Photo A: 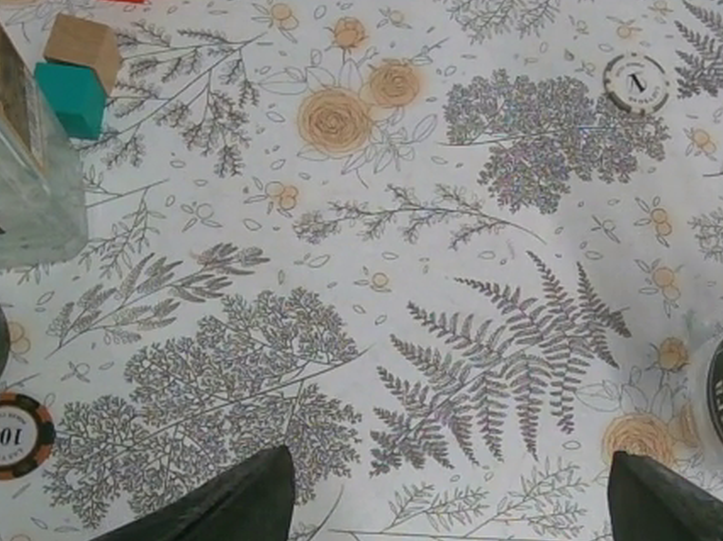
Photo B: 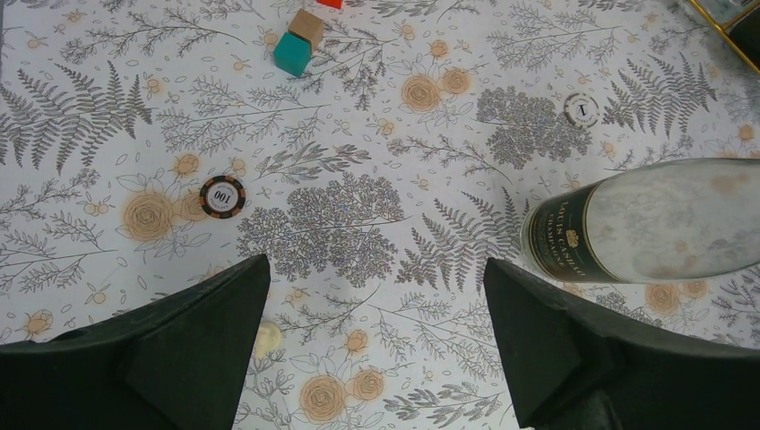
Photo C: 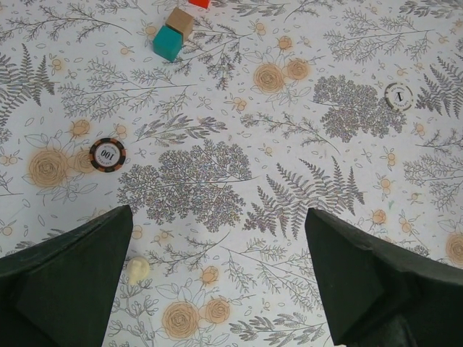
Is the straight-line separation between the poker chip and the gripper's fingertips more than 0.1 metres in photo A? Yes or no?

yes

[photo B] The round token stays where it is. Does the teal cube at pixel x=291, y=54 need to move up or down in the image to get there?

down

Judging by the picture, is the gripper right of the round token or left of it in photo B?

right

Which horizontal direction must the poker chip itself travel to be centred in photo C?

right

